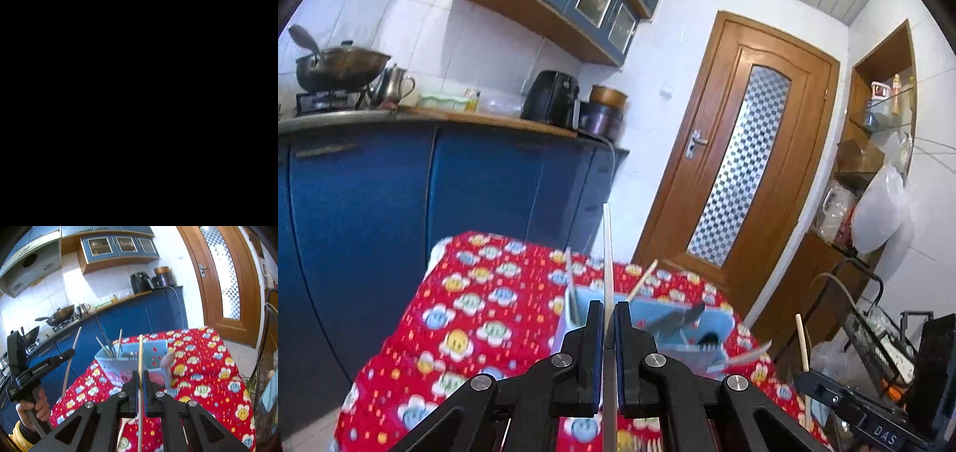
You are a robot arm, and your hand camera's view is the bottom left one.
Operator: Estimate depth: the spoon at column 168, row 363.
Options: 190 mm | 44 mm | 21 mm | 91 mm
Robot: 190 mm
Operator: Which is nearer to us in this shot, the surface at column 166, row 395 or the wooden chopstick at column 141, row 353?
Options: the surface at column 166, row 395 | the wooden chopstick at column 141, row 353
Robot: the surface at column 166, row 395
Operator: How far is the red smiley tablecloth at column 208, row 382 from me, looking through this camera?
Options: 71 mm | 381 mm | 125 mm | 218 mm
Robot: 218 mm
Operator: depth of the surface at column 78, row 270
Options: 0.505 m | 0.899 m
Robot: 0.899 m
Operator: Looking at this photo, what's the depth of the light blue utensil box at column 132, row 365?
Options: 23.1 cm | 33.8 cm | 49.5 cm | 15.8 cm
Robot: 23.1 cm
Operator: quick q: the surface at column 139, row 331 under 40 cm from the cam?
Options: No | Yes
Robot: No
